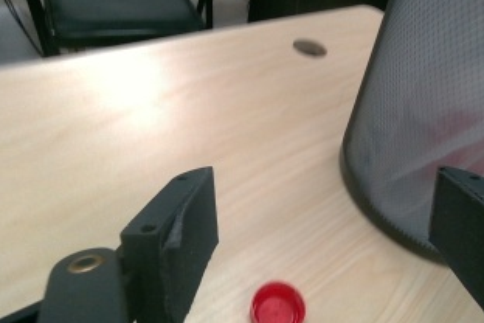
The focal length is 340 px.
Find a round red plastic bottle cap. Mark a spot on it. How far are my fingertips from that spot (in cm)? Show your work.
Where the fingertips would meet: pixel (320, 190), depth: about 11.4 cm
Round red plastic bottle cap: pixel (278, 305), depth: about 21.1 cm
Ahead = object depth - fingertip depth = 21.1 - 11.4 = 9.7 cm
Right of the fingertips: about -1.8 cm
Down from the fingertips: about 7.9 cm
Straight-line distance = sqrt(ahead^2 + right^2 + down^2) = sqrt(9.7^2 + (-1.8)^2 + 7.9^2) = 12.6 cm
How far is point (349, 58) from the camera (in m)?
0.470
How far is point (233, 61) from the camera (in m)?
0.401
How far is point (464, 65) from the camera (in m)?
0.176
